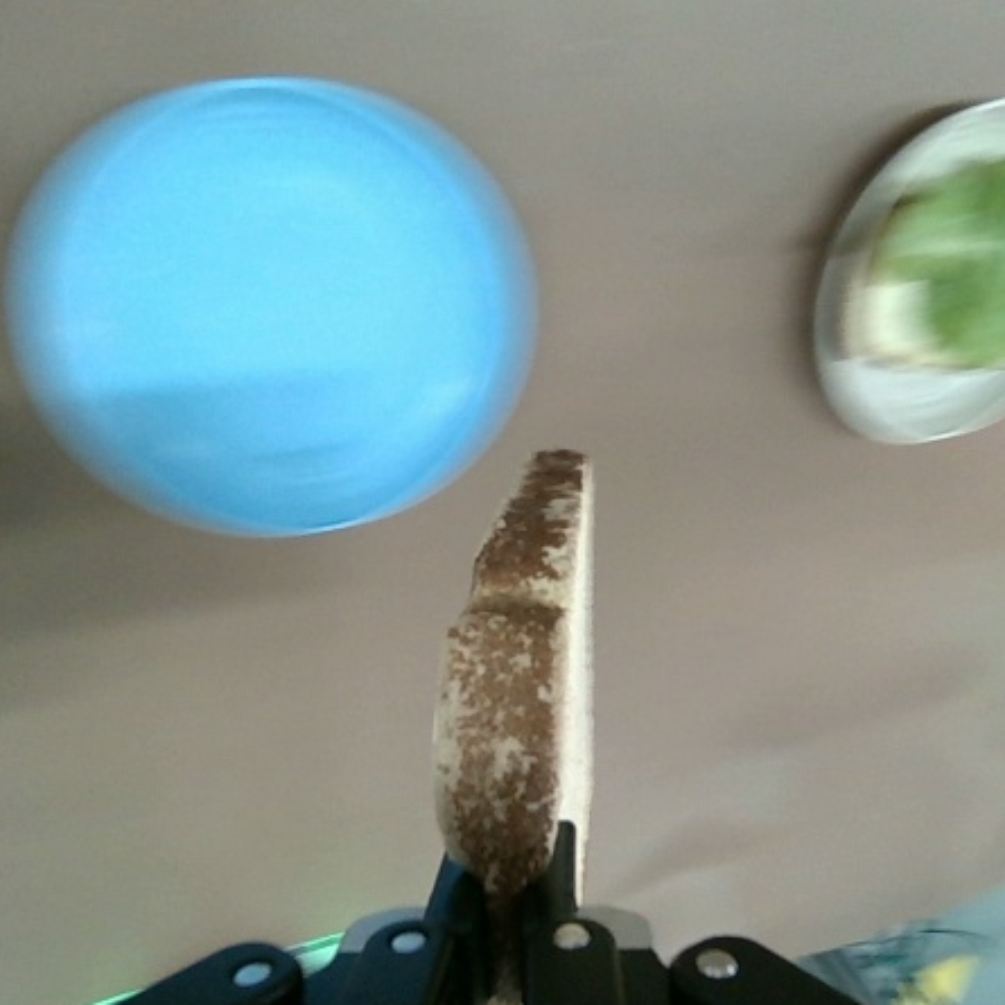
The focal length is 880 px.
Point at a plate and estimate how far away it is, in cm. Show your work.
Pixel: (269, 283)
Opposite edges: (7, 306), (534, 306)
Apparent size = 534 - 7 = 527 px
Actual size ≈ 23.0 cm
Depth = focal length * actual size / apparent size = 880 * 23.0 / 527 = 38.4 cm
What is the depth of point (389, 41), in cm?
36.0
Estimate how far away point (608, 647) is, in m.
0.580
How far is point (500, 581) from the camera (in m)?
0.149
